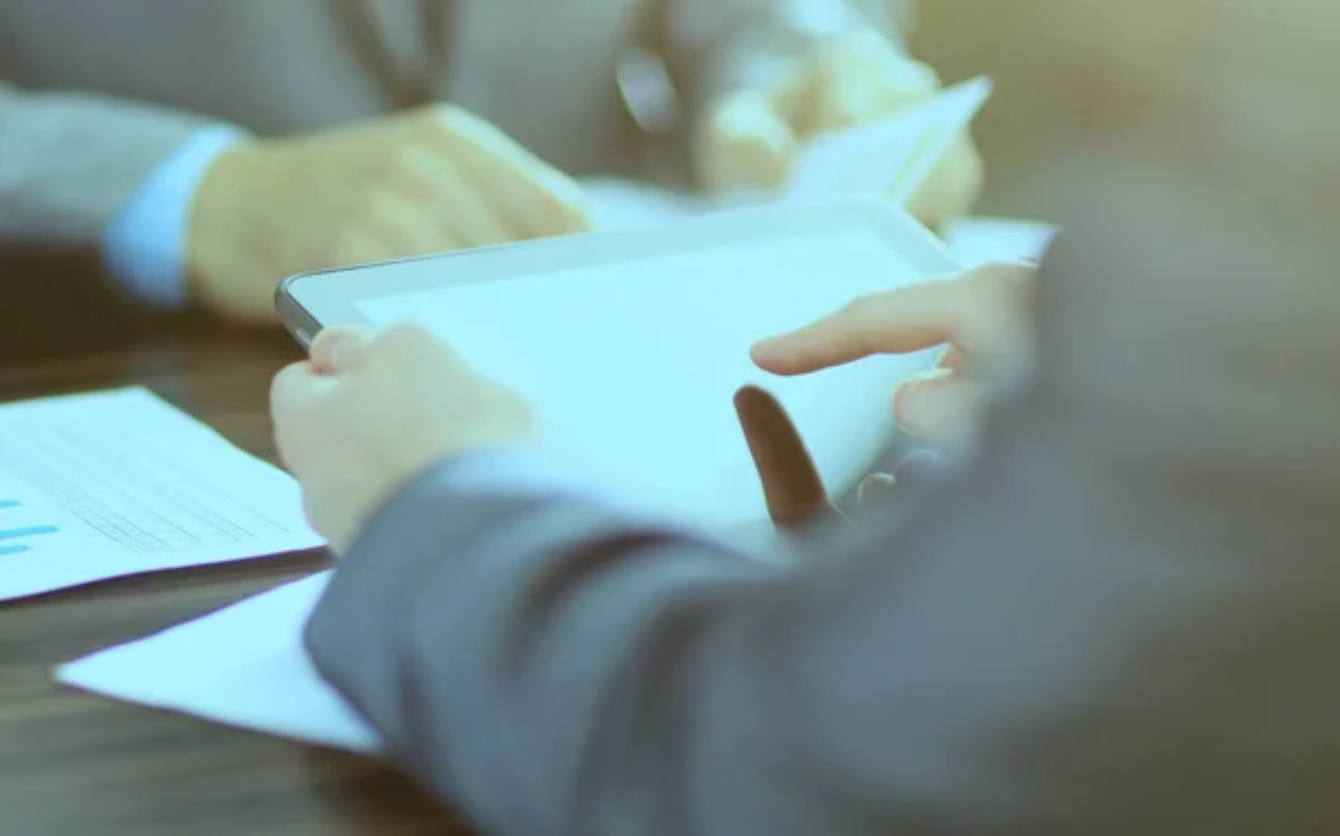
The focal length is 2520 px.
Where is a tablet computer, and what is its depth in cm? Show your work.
Location: (659, 334)
Endpoints: (284, 320), (927, 354)
Apparent span = √((927 - 284)² + (354 - 320)²) = 644 px
Real span ≈ 23.0 cm
Depth = focal length × real span / apparent span = 2520 × 23.0 / 644 = 90.0 cm
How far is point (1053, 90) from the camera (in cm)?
60.6
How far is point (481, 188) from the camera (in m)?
1.216
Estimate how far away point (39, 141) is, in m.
1.325
